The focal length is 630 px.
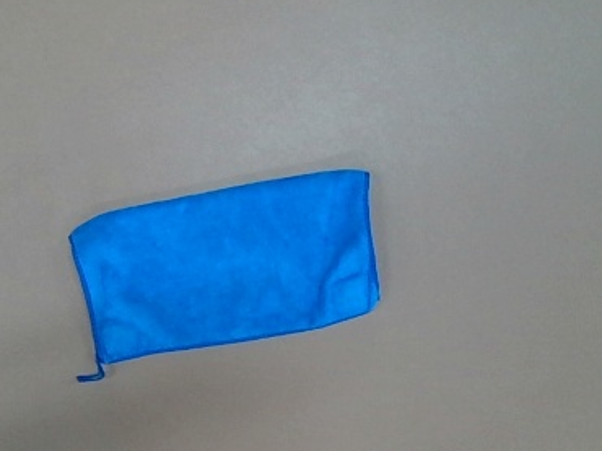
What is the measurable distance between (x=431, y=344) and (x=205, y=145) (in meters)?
0.29

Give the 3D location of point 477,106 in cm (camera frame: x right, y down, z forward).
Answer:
(16.5, -11.2, 62.4)

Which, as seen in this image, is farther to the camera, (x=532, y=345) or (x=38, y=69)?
(x=532, y=345)

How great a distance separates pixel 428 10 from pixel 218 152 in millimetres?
237

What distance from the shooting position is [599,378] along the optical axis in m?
0.65

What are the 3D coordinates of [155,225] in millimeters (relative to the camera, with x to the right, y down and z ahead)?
(-140, 0, 596)

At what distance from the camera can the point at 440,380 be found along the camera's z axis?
2.068 ft

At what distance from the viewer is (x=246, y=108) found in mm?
605

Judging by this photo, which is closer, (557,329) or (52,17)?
(52,17)

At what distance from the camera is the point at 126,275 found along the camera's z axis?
59.4 cm

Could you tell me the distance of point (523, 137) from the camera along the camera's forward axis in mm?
629

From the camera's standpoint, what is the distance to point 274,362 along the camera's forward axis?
2.014 ft

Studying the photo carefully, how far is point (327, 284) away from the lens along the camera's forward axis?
61.0 centimetres

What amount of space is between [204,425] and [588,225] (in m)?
0.42

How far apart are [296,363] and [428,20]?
350 millimetres

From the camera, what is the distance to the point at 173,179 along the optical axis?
1.972 feet

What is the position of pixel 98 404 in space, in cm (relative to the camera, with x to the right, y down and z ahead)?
(-20.1, 17.8, 59.9)

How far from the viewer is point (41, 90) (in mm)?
587

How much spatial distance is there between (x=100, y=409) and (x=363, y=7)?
0.46 metres

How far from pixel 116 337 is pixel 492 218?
0.38 metres
